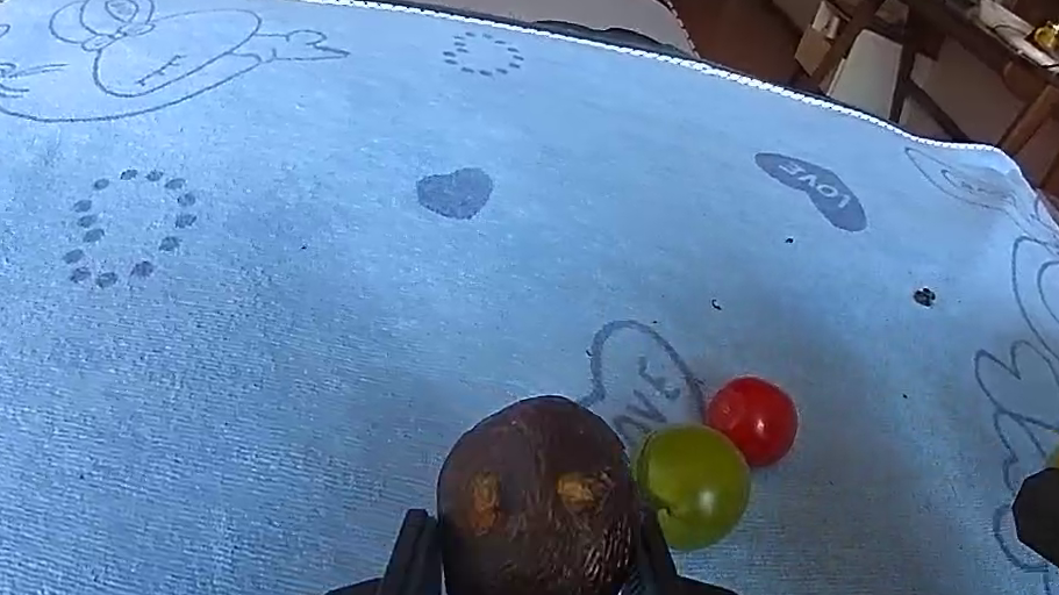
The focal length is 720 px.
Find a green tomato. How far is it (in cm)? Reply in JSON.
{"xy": [688, 473], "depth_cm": 18.1}
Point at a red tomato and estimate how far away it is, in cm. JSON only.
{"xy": [746, 410], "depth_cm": 21.0}
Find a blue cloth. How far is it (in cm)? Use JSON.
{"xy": [107, 342], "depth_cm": 18.8}
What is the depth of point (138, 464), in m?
0.166
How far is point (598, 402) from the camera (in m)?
0.226
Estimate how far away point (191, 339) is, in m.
0.199
